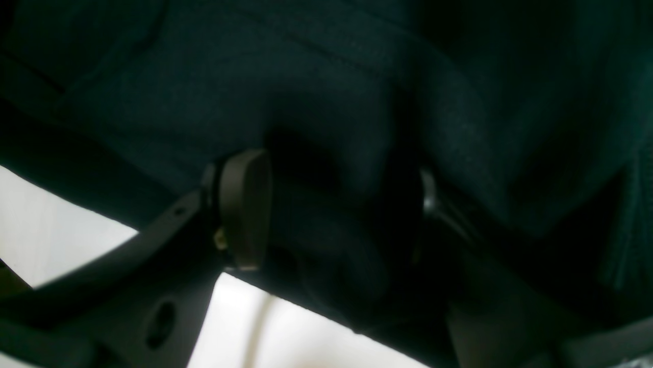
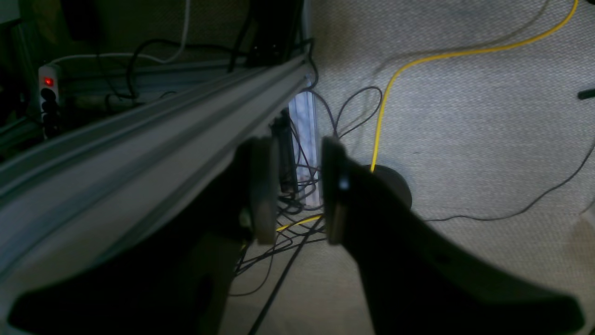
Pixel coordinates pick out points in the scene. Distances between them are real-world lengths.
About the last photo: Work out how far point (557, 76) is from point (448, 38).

232 mm

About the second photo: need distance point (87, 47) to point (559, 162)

1223 mm

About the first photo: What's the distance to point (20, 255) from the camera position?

246 mm

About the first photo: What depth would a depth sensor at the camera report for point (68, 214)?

222 mm

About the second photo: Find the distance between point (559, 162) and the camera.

583 mm

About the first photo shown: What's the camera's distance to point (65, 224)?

225 mm

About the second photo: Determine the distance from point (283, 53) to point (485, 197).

634 mm

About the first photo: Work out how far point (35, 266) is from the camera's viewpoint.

244 mm

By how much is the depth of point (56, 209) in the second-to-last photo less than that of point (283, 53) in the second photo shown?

159 mm

